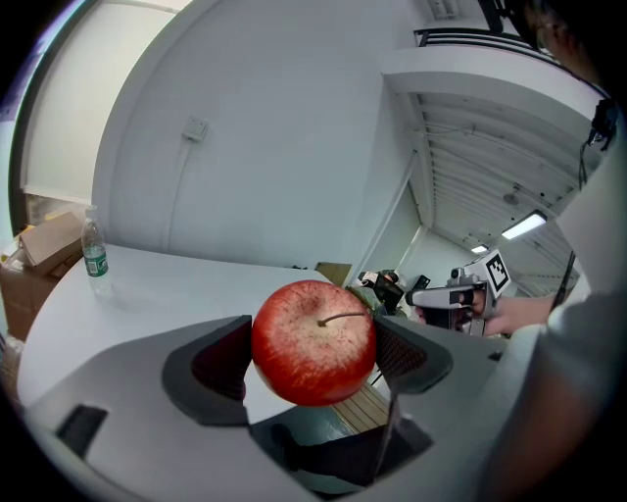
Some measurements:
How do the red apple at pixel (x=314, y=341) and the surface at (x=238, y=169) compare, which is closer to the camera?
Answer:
red apple at pixel (x=314, y=341)
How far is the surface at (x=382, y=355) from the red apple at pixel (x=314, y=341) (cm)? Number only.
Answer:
4.1
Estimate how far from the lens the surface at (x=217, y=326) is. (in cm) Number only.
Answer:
5.8
